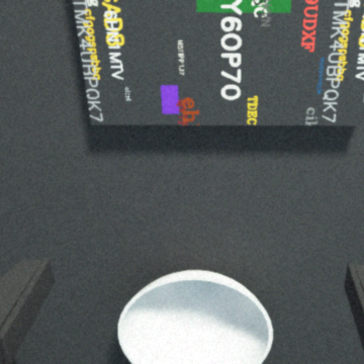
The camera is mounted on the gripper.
[request] Using depth, how far is the bowl seen at [195, 321] from the book seen at [230, 61] in cm?
[reply] approximately 26.8 centimetres
[request] Camera-to-pixel [151, 344] range in cm?
[reply] approximately 45.7 centimetres
[request] please estimate depth for the book seen at [230, 61]
(in cm)
[reply] approximately 32.2 centimetres
